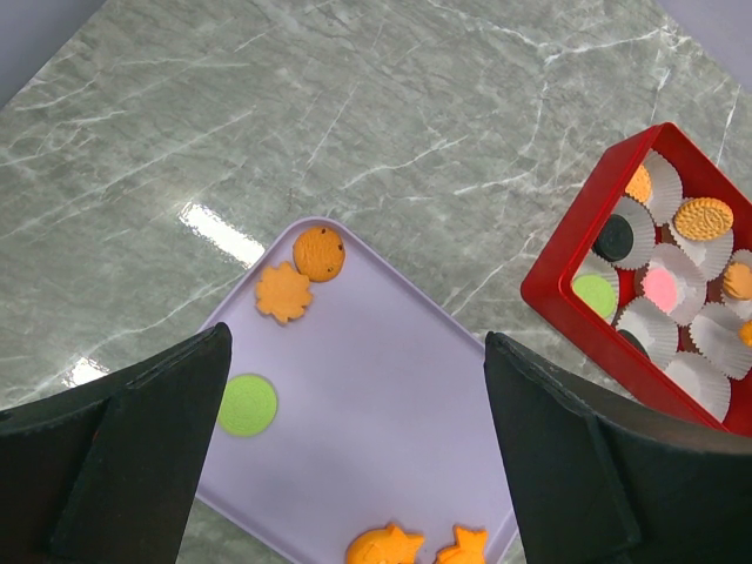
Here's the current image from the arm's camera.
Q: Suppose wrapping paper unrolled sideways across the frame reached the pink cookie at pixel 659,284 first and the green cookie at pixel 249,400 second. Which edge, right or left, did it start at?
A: right
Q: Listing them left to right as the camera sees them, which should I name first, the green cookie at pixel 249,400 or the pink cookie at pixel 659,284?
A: the green cookie
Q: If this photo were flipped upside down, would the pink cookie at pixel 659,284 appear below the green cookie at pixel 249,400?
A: yes
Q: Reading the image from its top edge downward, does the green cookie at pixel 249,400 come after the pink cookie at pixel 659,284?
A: yes
